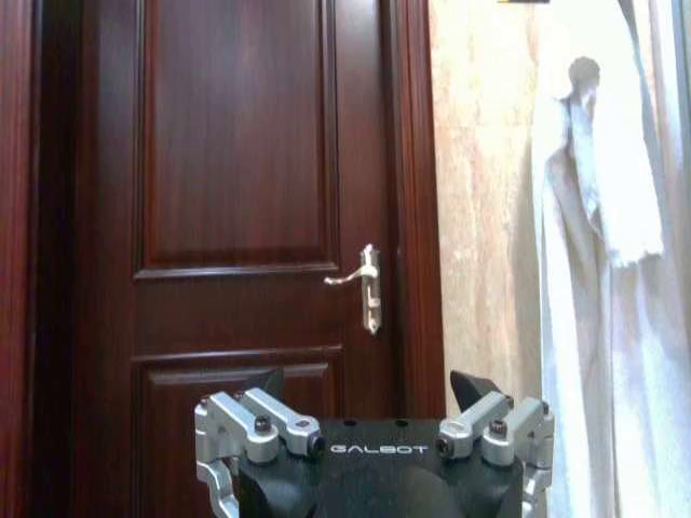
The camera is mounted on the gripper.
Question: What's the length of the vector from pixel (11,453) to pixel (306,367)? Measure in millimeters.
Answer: 526

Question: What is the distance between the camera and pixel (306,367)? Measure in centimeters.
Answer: 76.3

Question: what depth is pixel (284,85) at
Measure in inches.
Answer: 31.7

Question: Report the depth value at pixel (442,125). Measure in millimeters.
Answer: 723

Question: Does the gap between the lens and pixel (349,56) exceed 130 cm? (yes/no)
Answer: No.

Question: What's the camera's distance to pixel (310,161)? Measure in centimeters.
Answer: 79.7

